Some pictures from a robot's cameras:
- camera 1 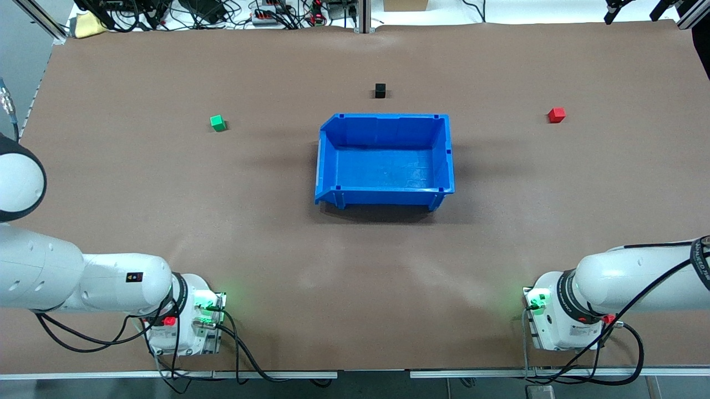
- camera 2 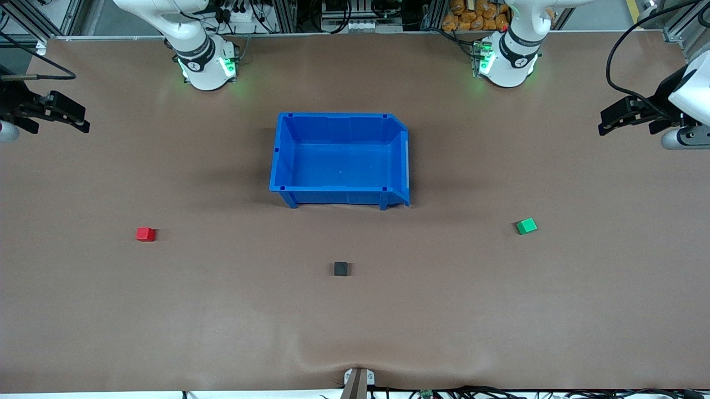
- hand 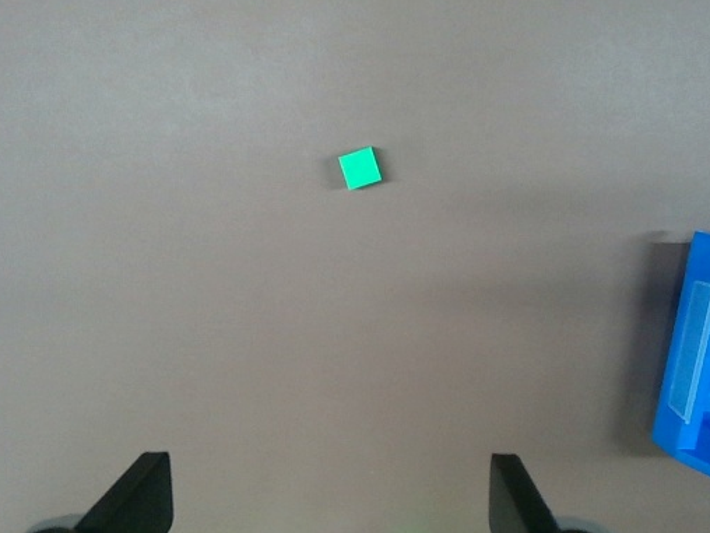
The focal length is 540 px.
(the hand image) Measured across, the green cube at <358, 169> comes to 4 cm.
